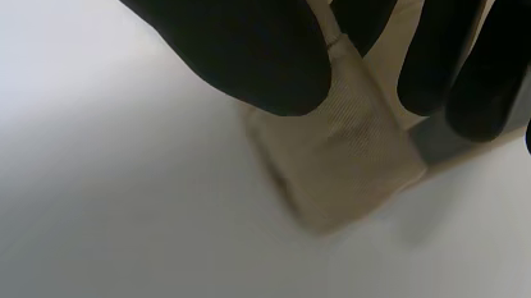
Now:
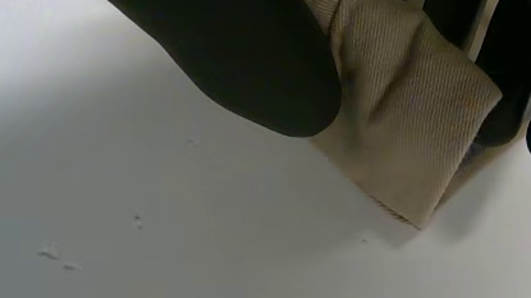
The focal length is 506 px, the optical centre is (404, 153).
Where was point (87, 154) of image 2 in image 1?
[261, 185]
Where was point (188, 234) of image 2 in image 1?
[319, 251]
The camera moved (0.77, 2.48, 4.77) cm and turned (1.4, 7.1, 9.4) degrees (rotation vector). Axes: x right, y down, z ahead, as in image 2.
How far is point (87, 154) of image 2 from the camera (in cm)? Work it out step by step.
Same point in image 1: (261, 185)
Lens distortion: small
Without the rotation = (261, 185) rotated by (-1.4, -7.1, -9.4) degrees = (199, 228)
Disparity in x = 199 - 87 = 112 px
Pixels from centre = 199 - 404 = -205 px
Depth = (focal length * move right - pixels from centre * move ahead) / disparity = (506 * 0.77 - (-205) * 4.77) / 112 = (389.62 - (-977.85)) / 112 = 1367.47 / 112 = 12.2 cm
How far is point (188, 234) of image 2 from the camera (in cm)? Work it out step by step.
Same point in image 1: (319, 251)
Lens distortion: small
Without the rotation = (319, 251) rotated by (-1.4, -7.1, -9.4) degrees = (271, 285)
Disparity in x = 271 - 188 = 83 px
Pixels from centre = 271 - 404 = -133 px
Depth = (focal length * move right - pixels from centre * move ahead) / disparity = (506 * 0.77 - (-133) * 4.77) / 83 = (389.62 - (-634.41)) / 83 = 1024.03 / 83 = 12.3 cm
